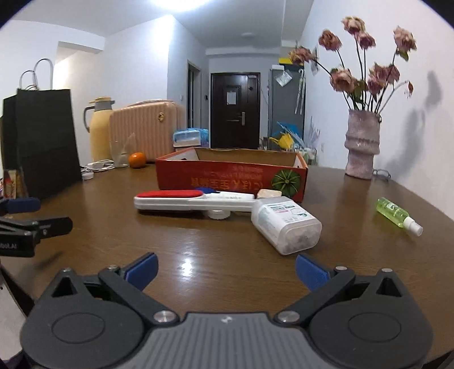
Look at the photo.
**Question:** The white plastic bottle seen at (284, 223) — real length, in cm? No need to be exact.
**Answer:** It measures roughly 10 cm.

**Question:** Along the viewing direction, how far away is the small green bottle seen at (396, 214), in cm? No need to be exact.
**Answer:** Its depth is about 30 cm.

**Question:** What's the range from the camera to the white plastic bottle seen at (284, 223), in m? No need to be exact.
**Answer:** It's about 0.24 m away.

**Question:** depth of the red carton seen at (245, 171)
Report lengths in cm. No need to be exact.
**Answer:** Estimated at 41 cm.

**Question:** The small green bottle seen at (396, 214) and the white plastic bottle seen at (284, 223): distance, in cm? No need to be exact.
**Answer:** Straight line: 26 cm.

